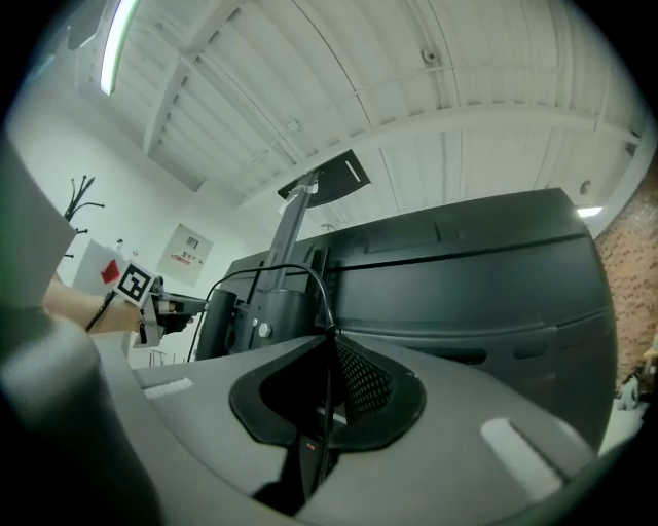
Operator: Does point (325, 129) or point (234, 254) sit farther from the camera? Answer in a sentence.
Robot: Point (234, 254) is the farther one.
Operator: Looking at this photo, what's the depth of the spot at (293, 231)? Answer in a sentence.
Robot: Its depth is about 265 mm.
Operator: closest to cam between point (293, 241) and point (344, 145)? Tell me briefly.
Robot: point (293, 241)
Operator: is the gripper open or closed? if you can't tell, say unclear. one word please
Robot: unclear
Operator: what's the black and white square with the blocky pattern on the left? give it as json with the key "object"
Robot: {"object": "fiducial marker"}
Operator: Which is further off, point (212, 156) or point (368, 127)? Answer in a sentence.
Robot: It would be point (212, 156).
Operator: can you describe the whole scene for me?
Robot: it's a wide fisheye view looking up at a white ceiling with beams and a bright light strip. a big dark panel on a stand fills the middle, with a black cable looping in front of it, and part of an arm and a patterned square marker show on the left. there's a brick-like wall off to the right.
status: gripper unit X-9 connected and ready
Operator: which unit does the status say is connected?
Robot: unit X-9
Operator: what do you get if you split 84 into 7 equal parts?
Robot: each part is 12.
